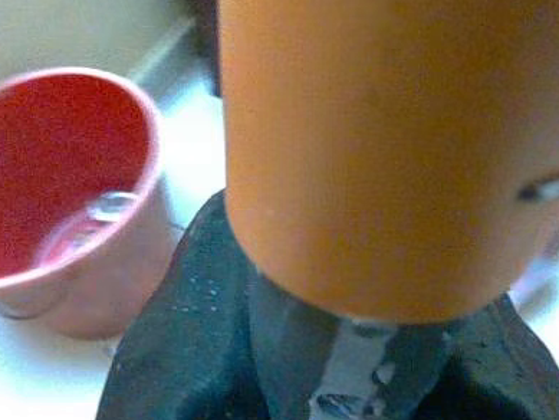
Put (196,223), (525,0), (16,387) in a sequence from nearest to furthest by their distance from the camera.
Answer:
(525,0) → (196,223) → (16,387)

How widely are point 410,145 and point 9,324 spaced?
0.859 meters

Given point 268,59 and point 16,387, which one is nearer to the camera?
point 268,59

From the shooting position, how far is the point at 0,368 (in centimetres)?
77.7

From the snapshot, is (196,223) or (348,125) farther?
(196,223)

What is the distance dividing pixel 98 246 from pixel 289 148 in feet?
1.918

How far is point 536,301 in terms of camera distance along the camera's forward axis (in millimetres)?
782

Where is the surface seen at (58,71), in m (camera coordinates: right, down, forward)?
(-0.265, -0.167, 0.685)

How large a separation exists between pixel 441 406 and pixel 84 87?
69.5 cm

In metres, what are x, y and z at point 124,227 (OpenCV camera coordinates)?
(-0.168, 0.019, 0.630)

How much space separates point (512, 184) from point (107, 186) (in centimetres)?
81.2

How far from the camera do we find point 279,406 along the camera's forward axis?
66mm

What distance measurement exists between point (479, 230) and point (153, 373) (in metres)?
0.035

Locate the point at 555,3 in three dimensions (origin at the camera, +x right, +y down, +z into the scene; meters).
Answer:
(0.020, -0.015, 0.042)

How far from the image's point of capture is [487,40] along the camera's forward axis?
0.044 meters

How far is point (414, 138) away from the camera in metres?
0.050

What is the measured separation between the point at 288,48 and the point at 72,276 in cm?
61.0

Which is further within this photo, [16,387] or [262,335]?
[16,387]

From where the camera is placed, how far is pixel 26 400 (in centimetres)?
75.9

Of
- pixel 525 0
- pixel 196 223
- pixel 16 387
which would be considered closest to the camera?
pixel 525 0

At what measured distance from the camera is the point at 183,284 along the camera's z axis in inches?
2.62

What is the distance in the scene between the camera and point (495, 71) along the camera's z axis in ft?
0.150

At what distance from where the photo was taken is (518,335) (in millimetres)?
66
